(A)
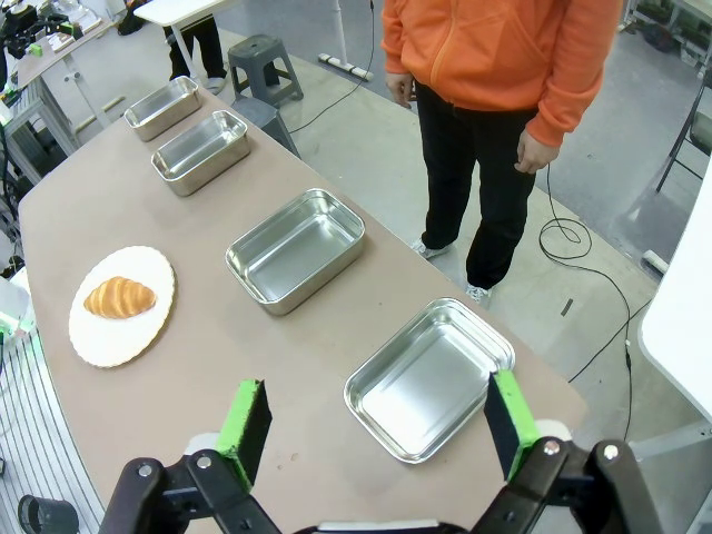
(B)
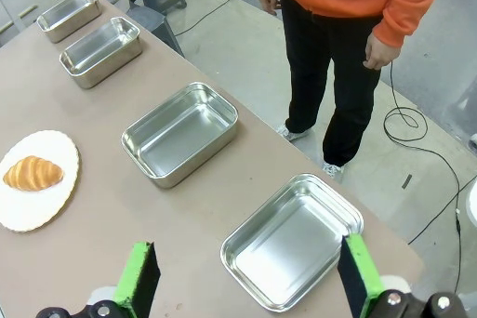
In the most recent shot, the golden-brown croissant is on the left.
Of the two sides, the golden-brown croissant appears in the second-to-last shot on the left.
